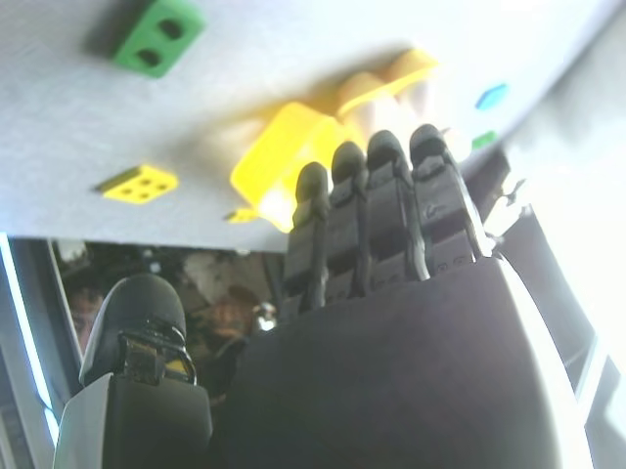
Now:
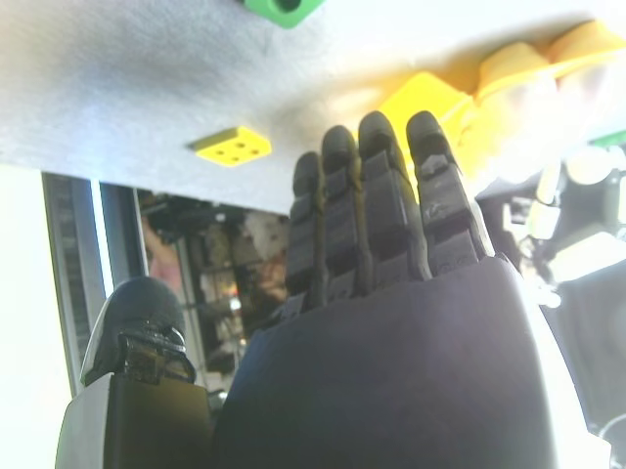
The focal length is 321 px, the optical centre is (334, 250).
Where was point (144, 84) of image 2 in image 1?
[39, 137]
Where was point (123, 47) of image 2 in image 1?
[15, 107]
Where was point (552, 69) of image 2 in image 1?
[389, 87]
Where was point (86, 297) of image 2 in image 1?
[8, 364]
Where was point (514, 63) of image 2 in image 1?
[360, 87]
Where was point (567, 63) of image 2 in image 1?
[399, 81]
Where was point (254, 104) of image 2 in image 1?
[149, 143]
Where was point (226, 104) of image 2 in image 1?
[122, 146]
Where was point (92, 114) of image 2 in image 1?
out of view
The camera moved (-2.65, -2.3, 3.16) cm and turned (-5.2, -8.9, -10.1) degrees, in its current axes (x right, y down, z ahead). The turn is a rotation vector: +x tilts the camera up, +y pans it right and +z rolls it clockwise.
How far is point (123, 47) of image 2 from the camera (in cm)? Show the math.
Same point in image 1: (15, 107)
Lens distortion: too large to triangulate
Depth by eye ≈ 13.2 cm
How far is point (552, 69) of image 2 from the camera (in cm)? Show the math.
Same point in image 1: (389, 87)
Lens distortion: small
Without the rotation = (389, 87) rotated by (5.2, 8.9, 10.1) degrees = (480, 58)
Parallax in x = 480 - 552 = -72 px
Pixels from centre = 480 - 334 = 146 px
Depth = (focal length * move right - pixels from centre * move ahead) / parallax = (321 * (-2.65) - 146 * 3.16) / (-72) = (-850.65 - 461.36) / (-72) = -1312.01 / (-72) = 18.2 cm
